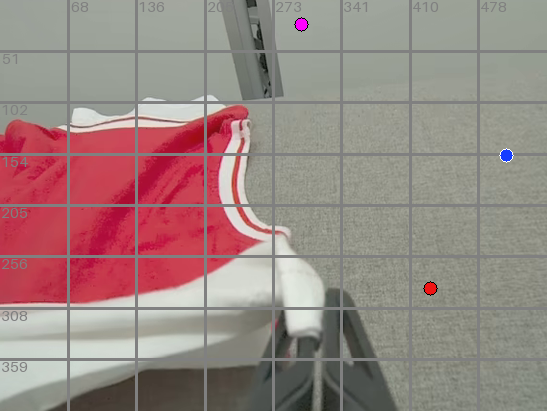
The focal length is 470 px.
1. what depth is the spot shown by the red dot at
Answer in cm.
20.8
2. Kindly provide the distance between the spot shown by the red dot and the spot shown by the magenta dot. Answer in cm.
59.3
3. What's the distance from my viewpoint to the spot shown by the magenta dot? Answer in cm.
72.0
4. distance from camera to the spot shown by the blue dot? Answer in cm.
29.5
